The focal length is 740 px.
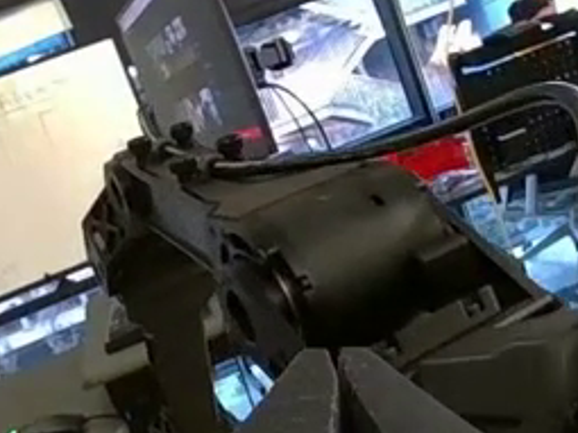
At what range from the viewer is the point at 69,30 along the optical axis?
3391mm

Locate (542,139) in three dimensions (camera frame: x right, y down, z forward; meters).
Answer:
(0.860, -0.258, 2.539)

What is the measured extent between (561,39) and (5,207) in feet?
7.642

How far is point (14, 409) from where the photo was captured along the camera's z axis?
3.997ft

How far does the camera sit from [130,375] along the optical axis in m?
0.957

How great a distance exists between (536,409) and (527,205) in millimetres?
3679

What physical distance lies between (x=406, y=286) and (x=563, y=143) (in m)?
2.524

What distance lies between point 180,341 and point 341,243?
0.290 metres

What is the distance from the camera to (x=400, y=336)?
0.740 feet

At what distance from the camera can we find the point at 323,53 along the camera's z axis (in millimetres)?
3627

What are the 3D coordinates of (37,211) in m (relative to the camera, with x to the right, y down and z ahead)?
(-1.118, -0.018, 3.243)

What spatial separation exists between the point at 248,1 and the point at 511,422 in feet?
11.650

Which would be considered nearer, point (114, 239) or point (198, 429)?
point (114, 239)

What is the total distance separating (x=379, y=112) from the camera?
12.111 feet

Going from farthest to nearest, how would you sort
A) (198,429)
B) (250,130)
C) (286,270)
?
(250,130) → (198,429) → (286,270)

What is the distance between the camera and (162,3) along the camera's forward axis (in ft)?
3.918

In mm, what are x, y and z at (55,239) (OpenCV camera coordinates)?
(-1047, 104, 3271)

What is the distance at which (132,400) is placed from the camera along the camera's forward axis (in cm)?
98.6

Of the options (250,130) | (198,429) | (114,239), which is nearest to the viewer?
(114,239)

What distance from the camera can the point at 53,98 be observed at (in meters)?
3.248

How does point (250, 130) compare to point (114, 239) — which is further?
point (250, 130)

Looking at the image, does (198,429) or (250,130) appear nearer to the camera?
(198,429)
